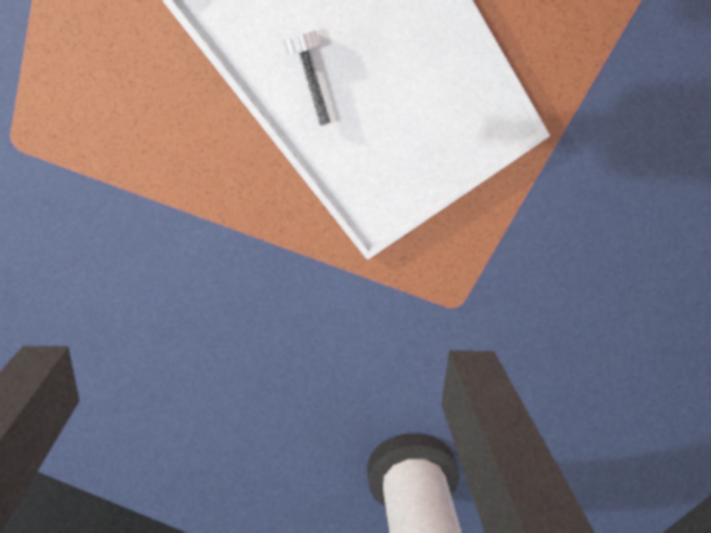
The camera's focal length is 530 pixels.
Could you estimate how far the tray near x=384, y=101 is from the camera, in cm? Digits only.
39.5
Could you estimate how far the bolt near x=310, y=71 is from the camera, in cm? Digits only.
36.8
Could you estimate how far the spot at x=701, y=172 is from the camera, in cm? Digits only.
44.1
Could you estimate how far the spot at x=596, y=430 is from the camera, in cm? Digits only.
54.6
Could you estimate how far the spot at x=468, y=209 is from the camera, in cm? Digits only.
43.9
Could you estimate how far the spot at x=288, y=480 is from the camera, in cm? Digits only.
54.9
